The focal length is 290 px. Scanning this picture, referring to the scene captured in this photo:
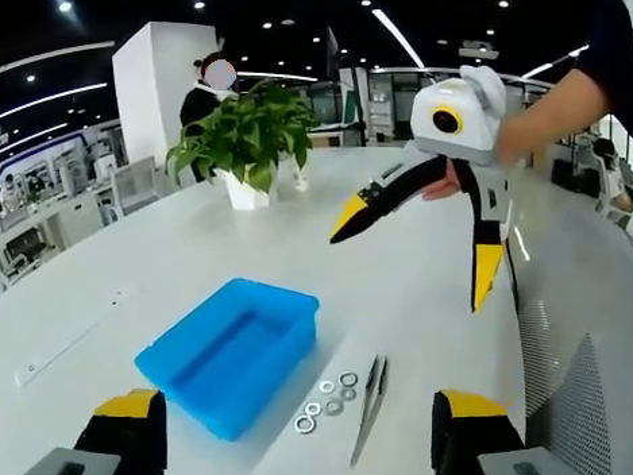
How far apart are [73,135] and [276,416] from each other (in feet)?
20.86

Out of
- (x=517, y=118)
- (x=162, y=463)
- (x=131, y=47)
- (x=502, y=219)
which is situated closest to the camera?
(x=162, y=463)

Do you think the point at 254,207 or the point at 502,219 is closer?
the point at 502,219

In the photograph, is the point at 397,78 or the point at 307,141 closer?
the point at 307,141

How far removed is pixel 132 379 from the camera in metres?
0.25

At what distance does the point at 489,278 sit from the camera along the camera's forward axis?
7.44 inches

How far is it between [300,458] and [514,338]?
0.27 m

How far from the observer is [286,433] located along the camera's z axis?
0.20 meters

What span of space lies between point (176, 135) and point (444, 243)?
3218mm

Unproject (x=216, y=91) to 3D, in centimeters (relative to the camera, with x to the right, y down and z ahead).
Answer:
(-54.3, -84.5, 139.6)

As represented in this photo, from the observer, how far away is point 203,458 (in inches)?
6.76

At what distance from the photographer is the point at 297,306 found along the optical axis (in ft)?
0.99

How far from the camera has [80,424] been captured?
0.18 metres

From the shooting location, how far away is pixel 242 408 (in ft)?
0.63

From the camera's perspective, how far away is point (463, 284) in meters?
0.37

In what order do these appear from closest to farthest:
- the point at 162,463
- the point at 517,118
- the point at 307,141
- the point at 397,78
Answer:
the point at 162,463 < the point at 517,118 < the point at 307,141 < the point at 397,78

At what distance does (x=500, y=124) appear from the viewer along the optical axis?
20.8cm

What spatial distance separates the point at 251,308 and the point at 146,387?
0.540 feet

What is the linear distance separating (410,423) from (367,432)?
0.04 meters

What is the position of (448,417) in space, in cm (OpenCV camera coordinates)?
(4.8, 6.1, 7.7)

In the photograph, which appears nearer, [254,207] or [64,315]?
[64,315]

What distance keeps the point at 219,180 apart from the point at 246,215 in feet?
2.01

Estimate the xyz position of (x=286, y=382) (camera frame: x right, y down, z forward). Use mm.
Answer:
(-28, 141, 251)
